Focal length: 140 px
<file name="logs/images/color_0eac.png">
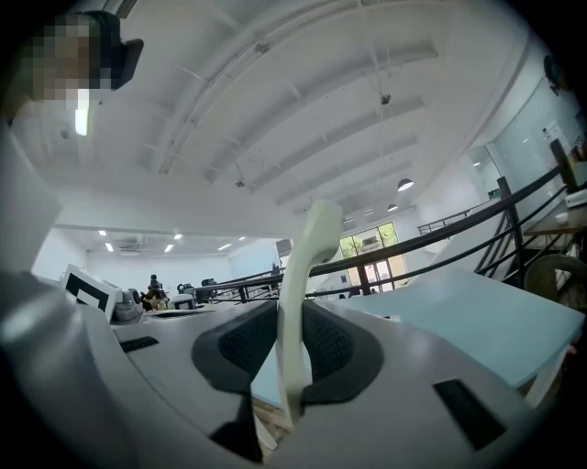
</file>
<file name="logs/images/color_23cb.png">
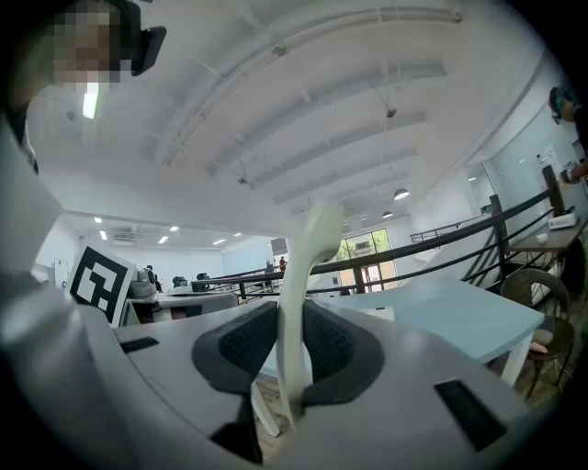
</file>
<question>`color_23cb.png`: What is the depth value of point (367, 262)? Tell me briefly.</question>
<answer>Looks like 1.05 m.</answer>
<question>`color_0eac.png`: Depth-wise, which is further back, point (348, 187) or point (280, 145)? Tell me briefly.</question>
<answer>Probably point (348, 187).</answer>
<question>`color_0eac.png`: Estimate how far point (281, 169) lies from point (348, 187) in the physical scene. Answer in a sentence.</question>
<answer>They're about 3.19 m apart.</answer>
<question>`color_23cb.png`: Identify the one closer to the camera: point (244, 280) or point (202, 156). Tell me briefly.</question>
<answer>Point (244, 280), I think.</answer>
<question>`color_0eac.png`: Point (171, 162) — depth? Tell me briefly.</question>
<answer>Approximately 2.18 m.</answer>
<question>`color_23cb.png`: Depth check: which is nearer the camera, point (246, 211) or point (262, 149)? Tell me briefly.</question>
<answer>Point (262, 149).</answer>
